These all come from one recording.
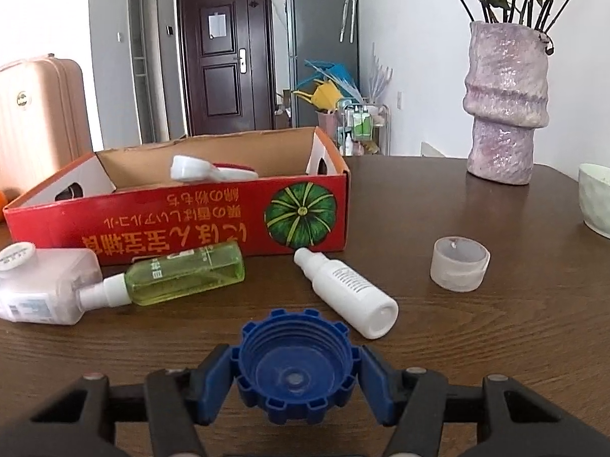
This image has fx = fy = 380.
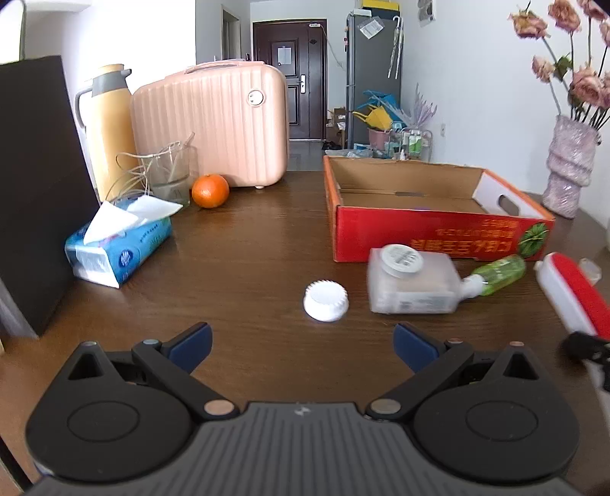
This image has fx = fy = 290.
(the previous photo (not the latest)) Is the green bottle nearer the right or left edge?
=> Left
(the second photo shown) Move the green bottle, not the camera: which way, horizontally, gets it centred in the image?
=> Left
